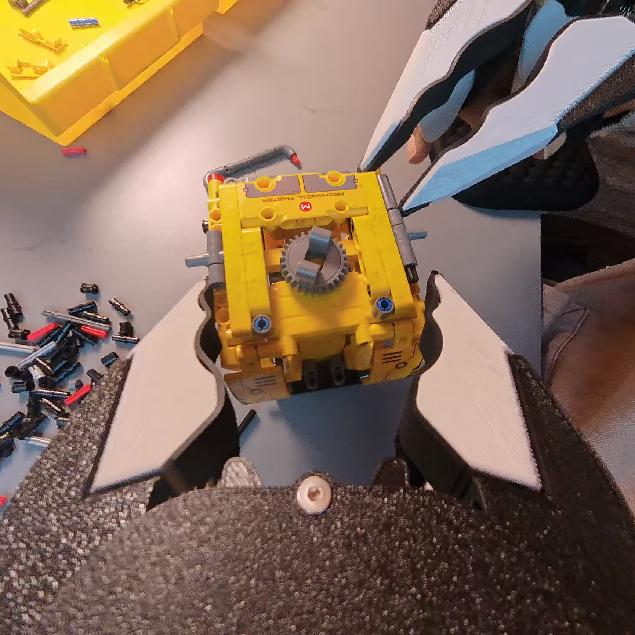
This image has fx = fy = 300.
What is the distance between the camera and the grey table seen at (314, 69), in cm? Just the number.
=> 30.4
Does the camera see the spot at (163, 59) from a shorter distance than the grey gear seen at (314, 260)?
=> No
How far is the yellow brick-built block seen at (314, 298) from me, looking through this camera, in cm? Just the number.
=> 12.2
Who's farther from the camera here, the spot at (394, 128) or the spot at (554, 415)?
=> spot at (394, 128)
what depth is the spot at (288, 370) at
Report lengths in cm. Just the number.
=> 12.4
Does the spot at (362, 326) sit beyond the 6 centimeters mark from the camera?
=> Yes
